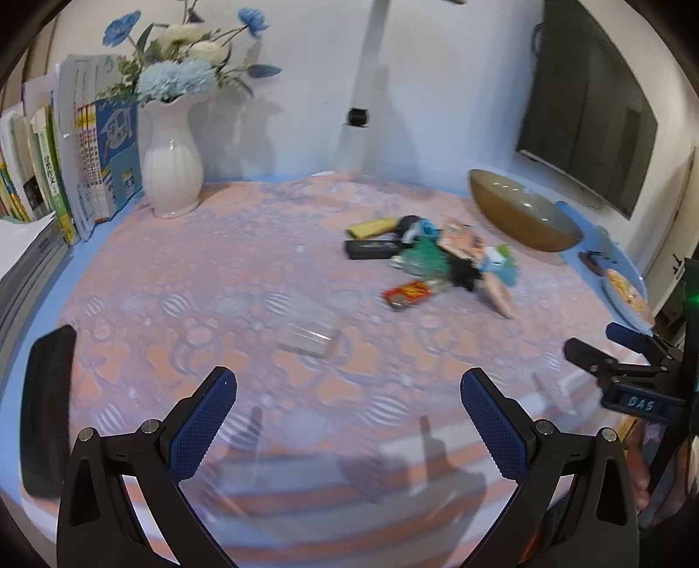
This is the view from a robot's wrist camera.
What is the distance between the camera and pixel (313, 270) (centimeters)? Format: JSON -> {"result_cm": 26.8}
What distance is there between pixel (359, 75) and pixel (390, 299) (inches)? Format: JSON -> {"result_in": 13.9}
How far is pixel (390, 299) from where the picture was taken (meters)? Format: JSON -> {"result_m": 0.242}
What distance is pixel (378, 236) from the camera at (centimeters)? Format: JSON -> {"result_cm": 33.7}
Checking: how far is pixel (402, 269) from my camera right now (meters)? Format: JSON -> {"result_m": 0.289}
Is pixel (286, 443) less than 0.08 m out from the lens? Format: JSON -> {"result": false}
